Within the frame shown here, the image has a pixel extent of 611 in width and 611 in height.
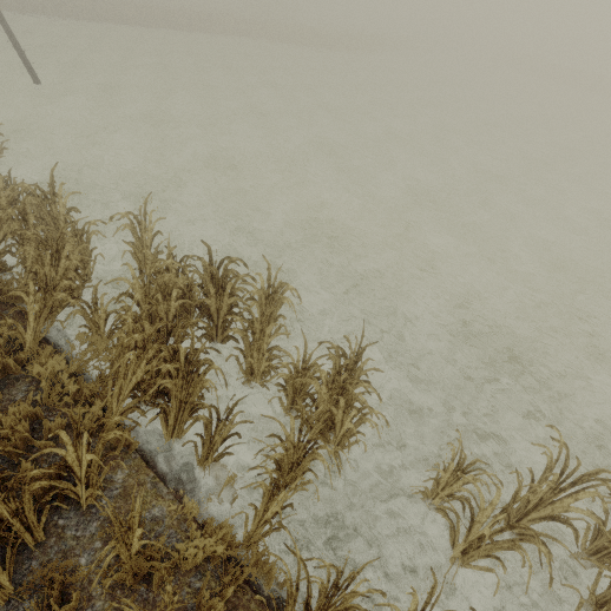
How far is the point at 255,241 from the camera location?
9945mm

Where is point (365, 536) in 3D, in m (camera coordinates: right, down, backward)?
(0.74, 2.92, -4.95)

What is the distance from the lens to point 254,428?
5.77 m

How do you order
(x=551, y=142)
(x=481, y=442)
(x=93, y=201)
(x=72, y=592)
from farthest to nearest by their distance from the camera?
(x=551, y=142) → (x=93, y=201) → (x=481, y=442) → (x=72, y=592)

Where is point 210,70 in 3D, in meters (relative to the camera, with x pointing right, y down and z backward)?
(-6.72, -16.60, -25.70)

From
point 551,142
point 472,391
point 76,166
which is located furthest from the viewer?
point 551,142

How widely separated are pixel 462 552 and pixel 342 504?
1480 mm

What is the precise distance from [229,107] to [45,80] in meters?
9.39

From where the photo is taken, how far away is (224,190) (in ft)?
39.4

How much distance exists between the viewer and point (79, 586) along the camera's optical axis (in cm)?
364

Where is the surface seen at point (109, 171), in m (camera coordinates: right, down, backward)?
(-6.28, -4.28, -11.61)

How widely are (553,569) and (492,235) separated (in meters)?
10.1

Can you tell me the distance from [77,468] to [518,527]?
4410 millimetres

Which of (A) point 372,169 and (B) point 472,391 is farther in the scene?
(A) point 372,169

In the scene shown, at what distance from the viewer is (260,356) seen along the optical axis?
18.7 ft

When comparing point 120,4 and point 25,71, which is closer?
point 25,71

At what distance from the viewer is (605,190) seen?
1886 centimetres

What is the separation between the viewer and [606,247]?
1365 centimetres

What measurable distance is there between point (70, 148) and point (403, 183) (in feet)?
40.8

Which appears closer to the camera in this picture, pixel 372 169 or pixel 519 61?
pixel 372 169
